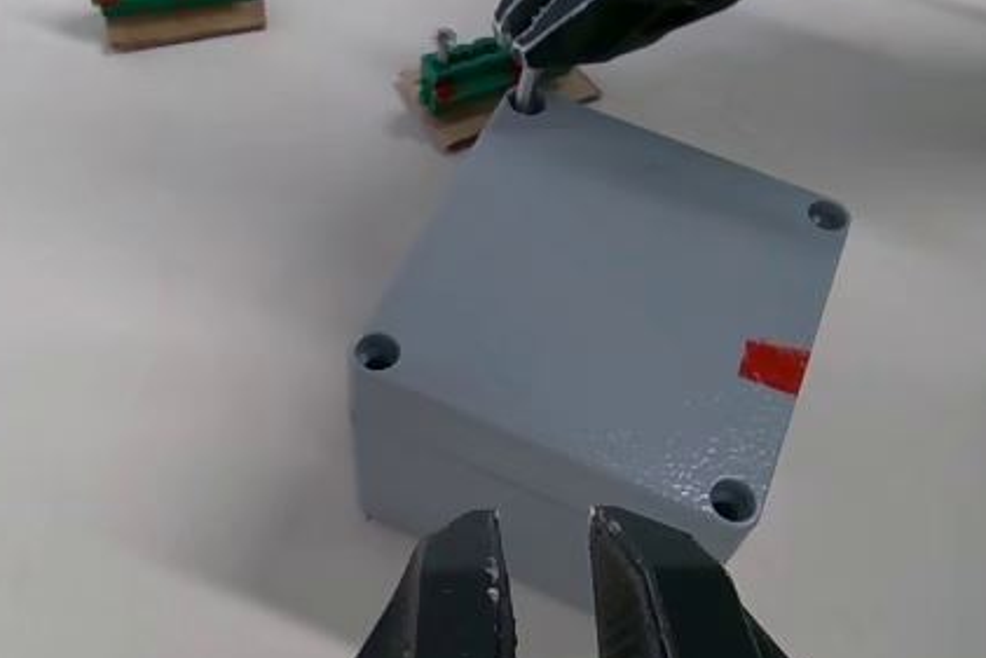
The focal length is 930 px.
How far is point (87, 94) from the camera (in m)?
0.247
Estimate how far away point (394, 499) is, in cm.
18.1
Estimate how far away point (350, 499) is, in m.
0.195
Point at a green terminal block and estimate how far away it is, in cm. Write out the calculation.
Pixel: (481, 69)
Endpoints: (456, 46), (474, 101)
Size in the image = sqrt((474 - 456)**2 + (101 - 46)**2) = 58 px
Physical size ~ 1.4 cm
Depth = focal length * physical size / size in the image = 930 * 1.4 / 58 = 22.4 cm
